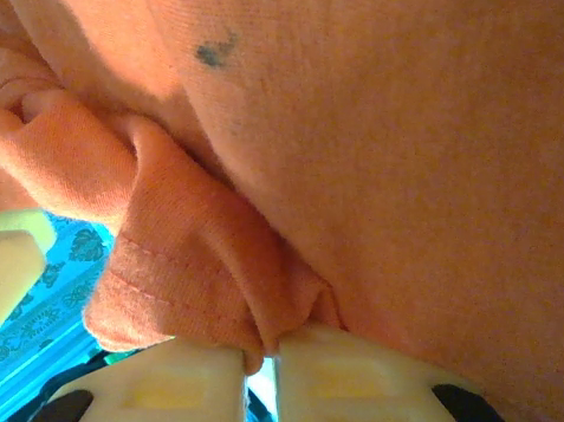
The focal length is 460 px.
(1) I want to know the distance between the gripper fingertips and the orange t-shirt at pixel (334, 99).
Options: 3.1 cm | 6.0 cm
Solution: 6.0 cm
